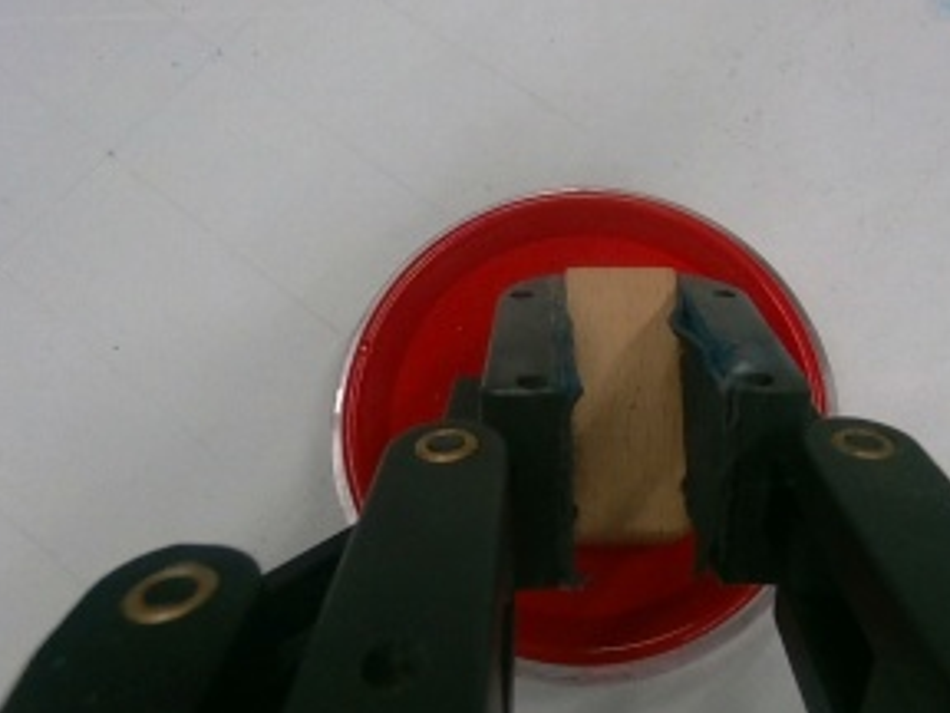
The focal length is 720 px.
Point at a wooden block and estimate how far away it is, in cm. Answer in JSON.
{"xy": [625, 420], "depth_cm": 9.8}
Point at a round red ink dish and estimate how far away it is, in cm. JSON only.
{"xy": [651, 612], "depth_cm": 10.5}
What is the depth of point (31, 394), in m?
0.129
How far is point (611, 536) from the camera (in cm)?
9.8
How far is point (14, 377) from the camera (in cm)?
12.9
